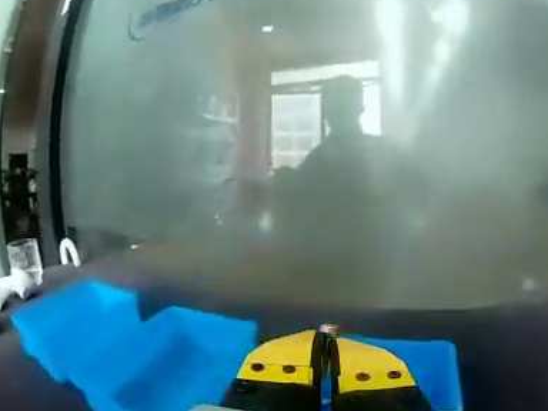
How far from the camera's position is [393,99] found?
350 mm

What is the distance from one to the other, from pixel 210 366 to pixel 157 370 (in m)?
0.059

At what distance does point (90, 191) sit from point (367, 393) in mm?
747

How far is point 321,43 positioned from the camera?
374 mm

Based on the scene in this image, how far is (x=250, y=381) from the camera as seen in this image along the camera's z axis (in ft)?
0.256

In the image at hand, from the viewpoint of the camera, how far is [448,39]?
30.4 centimetres

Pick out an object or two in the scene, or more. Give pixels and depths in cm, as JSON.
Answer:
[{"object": "end bin", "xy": [433, 373], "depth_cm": 19.2}, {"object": "bins", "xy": [167, 363], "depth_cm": 28.5}]

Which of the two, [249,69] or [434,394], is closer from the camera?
[434,394]

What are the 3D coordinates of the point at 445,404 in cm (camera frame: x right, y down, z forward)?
(10.7, 13.9, 14.7)

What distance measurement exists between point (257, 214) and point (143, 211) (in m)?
0.258

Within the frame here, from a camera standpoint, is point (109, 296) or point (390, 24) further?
point (109, 296)

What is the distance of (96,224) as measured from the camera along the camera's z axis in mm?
648

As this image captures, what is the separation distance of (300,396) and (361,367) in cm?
2.4

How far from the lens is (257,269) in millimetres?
473

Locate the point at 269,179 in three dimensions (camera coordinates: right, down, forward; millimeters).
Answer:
(-7, -38, 438)

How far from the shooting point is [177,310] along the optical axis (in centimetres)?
31.6

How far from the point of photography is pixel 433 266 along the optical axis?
36.5cm
